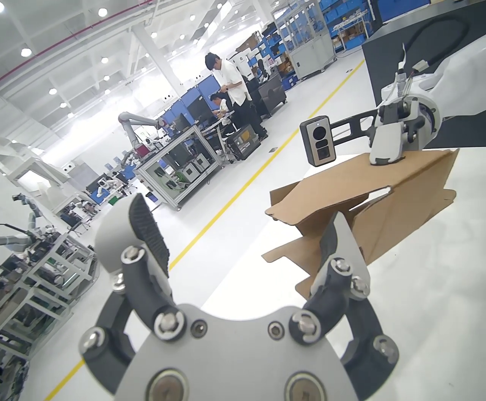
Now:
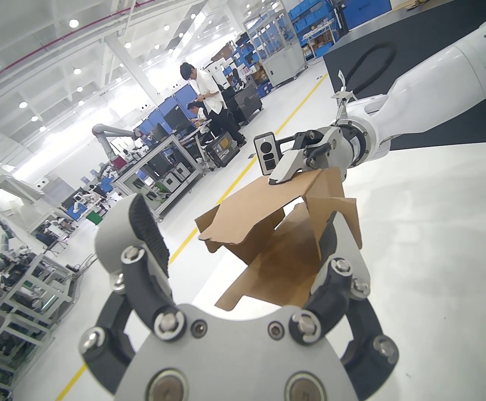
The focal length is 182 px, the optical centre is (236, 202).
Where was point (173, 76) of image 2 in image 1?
[196, 67]
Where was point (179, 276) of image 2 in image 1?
[195, 264]
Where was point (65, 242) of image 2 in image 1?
[88, 224]
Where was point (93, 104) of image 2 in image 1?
[119, 93]
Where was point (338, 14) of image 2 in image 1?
[372, 6]
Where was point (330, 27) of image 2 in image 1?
[363, 18]
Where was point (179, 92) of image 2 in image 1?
[202, 83]
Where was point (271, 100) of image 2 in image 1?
[296, 93]
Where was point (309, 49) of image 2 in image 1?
[339, 41]
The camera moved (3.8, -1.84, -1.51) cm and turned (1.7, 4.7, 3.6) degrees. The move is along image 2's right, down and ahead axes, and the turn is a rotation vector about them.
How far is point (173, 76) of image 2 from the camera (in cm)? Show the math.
In image 1: (196, 67)
Lens distortion: small
Without the rotation = (196, 67) rotated by (-1.7, -4.7, -3.6) degrees = (173, 75)
Shift in y = 75 - 76 = -1 px, too small to triangulate
Depth by eye ≈ 668.0 cm
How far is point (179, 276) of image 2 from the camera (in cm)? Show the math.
In image 1: (195, 264)
Lens distortion: small
Without the rotation = (195, 264) rotated by (-1.7, -4.7, -3.6) degrees = (183, 275)
Shift in x = 183 - 179 = 4 px, too small to triangulate
Depth by eye ≈ 172.2 cm
